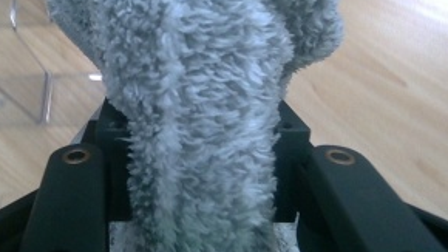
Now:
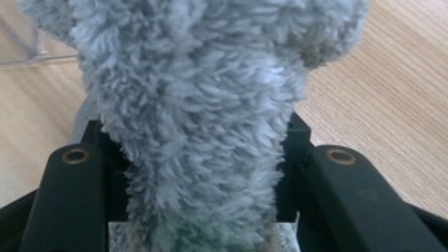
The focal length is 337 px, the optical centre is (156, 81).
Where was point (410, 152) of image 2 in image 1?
hidden
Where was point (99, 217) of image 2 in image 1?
on the gripper
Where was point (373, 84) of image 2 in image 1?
hidden
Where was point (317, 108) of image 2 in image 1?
hidden
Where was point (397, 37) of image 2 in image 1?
hidden
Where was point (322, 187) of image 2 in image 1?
on the gripper
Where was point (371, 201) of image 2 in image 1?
on the gripper
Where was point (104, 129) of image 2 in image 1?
on the gripper
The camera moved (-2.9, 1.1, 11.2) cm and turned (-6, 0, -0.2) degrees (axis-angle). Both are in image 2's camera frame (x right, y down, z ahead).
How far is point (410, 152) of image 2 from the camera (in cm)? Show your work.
Same point in image 1: hidden, so can't triangulate
Depth: about 14.6 cm
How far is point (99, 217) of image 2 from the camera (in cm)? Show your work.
Same point in image 1: it moves with the camera, so can't triangulate
Depth: about 5.5 cm
